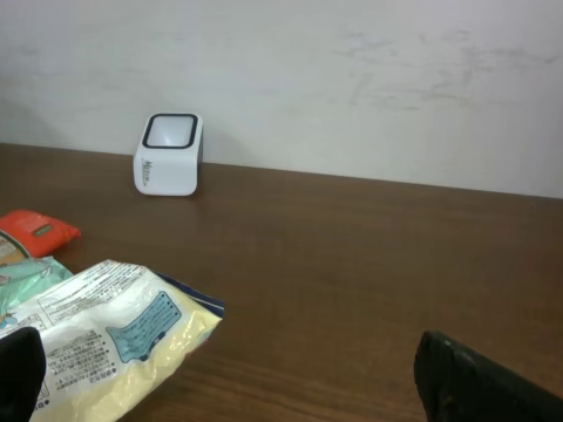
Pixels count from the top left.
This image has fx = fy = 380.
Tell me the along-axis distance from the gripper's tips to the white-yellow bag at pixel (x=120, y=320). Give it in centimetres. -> around 16.1 centimetres
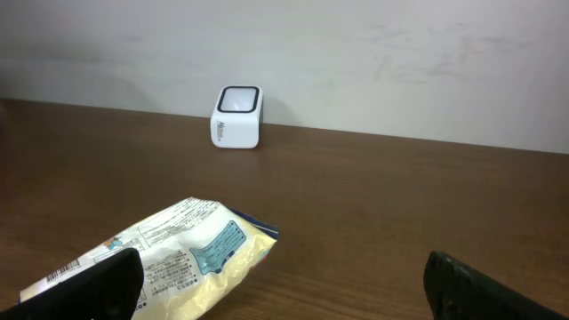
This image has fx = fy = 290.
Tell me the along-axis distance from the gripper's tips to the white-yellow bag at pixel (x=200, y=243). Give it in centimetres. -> around 16.1 centimetres
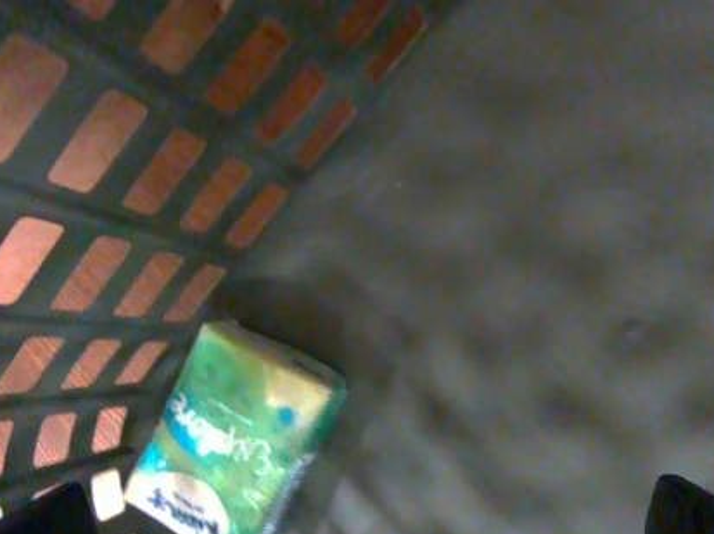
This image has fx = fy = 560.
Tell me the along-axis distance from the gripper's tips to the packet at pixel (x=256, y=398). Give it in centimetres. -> around 8.5 centimetres
